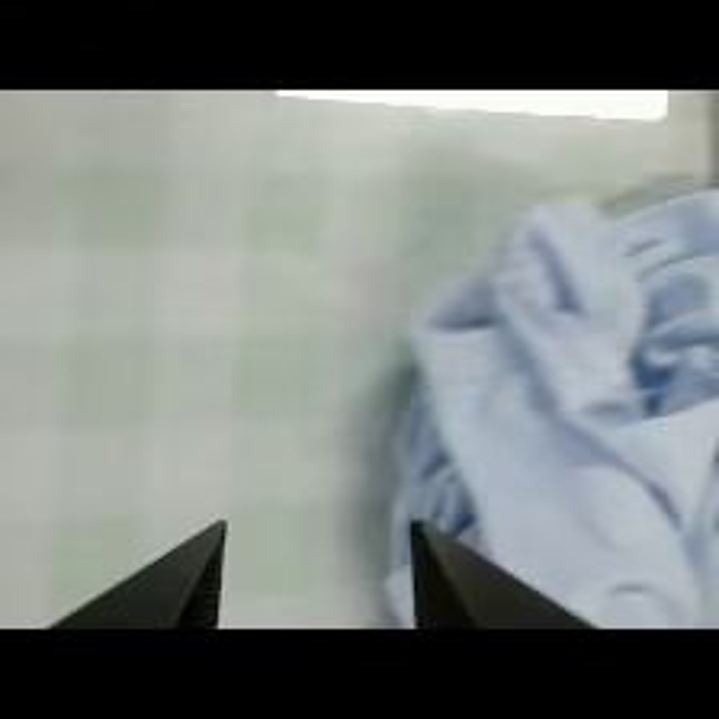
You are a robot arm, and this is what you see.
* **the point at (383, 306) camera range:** 14.6 inches
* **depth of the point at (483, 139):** 15.3 inches
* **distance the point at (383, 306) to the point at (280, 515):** 4.6 inches
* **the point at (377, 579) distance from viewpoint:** 14.0 inches
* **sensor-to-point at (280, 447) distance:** 14.0 inches
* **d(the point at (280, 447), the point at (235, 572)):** 2.5 inches
